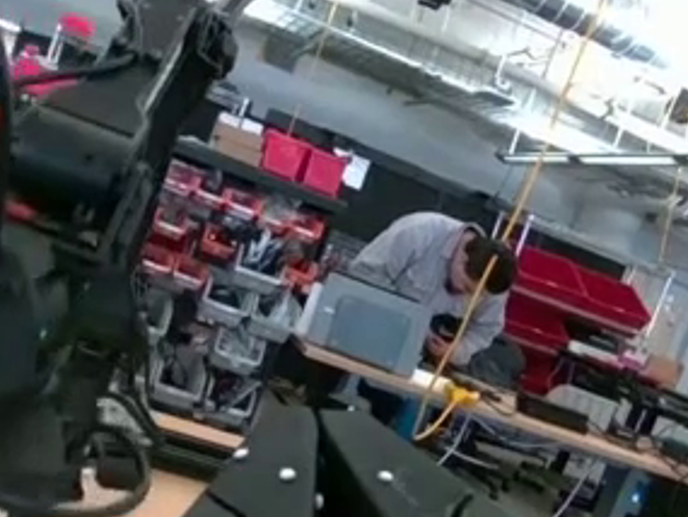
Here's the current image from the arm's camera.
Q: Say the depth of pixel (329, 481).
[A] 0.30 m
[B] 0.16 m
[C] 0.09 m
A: C
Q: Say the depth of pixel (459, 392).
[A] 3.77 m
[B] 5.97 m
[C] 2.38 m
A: C
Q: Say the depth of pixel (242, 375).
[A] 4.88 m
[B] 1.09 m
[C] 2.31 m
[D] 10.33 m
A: C
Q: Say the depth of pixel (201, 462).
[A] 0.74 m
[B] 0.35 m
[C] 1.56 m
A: A
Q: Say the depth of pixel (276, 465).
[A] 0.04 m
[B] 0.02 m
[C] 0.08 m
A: C
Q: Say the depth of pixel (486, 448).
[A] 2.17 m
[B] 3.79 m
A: B
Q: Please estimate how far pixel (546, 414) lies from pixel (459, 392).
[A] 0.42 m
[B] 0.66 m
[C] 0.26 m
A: A
